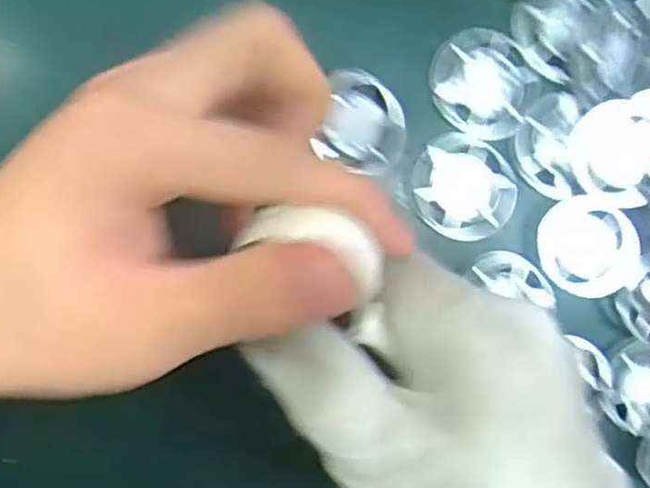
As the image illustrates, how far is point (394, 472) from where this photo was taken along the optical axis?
187mm

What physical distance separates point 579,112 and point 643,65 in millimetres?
34

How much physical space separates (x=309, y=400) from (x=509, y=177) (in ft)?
0.472

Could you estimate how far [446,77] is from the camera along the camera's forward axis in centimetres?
27.5

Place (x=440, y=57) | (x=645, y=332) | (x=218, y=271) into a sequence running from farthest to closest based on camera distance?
(x=645, y=332) > (x=440, y=57) > (x=218, y=271)

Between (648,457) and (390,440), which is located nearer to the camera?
(390,440)

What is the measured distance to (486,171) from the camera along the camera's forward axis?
282 mm

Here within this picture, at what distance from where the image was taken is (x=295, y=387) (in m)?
0.185

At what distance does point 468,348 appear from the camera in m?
0.188

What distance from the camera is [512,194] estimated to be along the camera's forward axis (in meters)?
0.286

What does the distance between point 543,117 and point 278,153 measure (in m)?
0.145

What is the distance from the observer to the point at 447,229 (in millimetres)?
283

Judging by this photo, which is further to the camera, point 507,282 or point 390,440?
point 507,282

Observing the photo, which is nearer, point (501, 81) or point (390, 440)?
point (390, 440)

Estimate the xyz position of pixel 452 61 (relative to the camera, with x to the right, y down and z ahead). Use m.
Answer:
(0.050, -0.071, 0.273)

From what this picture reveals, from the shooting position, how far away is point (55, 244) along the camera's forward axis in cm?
16.5

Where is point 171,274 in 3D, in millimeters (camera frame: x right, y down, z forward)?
(-36, 7, 166)

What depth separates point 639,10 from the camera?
0.280 meters

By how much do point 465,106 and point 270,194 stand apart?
4.96 inches

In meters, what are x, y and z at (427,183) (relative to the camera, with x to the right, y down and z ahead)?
(0.041, -0.024, 0.280)

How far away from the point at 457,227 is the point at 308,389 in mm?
123

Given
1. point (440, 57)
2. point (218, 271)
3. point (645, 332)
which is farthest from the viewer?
point (645, 332)
